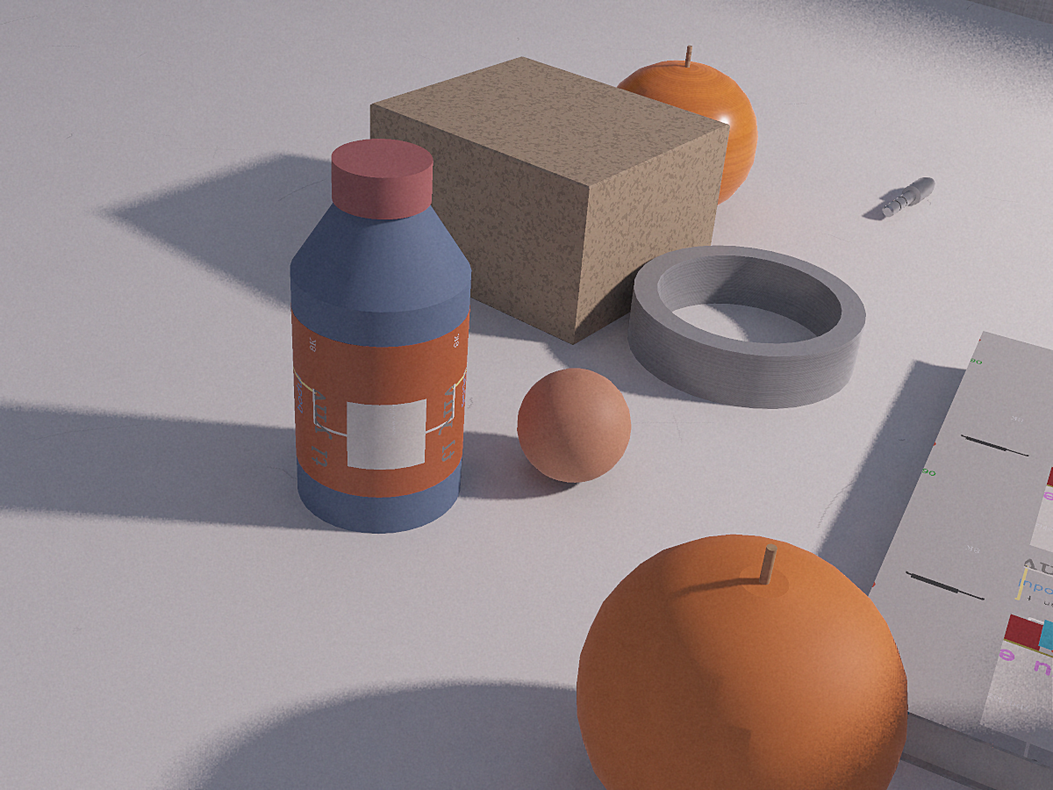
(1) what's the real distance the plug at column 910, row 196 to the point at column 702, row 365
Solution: 23.9 cm
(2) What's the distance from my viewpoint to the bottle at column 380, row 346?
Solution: 37.9 cm
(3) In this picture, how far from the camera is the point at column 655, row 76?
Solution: 61.0 cm
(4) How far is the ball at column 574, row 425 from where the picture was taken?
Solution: 42.3 cm
